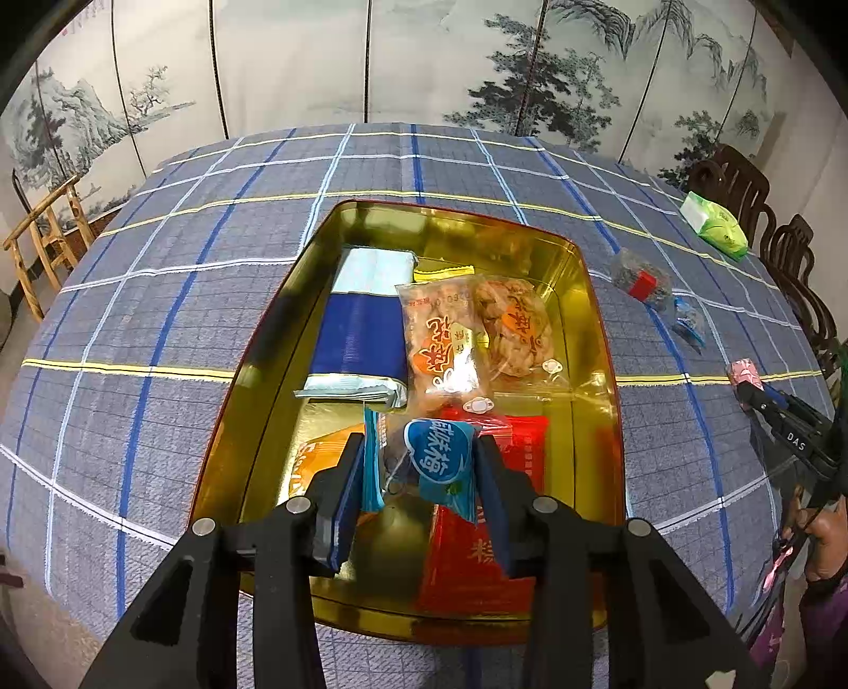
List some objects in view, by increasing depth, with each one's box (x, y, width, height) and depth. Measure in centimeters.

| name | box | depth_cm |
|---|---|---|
| blue and white packet | [362, 408, 115, 116] | 10.3 |
| red snack packet | [418, 408, 130, 207] | 12.3 |
| gold metal tray | [191, 201, 433, 443] | 15.3 |
| blue and white packet | [295, 247, 121, 161] | 17.7 |
| clear cookie packet | [475, 276, 95, 117] | 18.7 |
| yellow packet | [413, 266, 62, 18] | 21.3 |
| blue and white packet | [672, 296, 34, 57] | 22.6 |

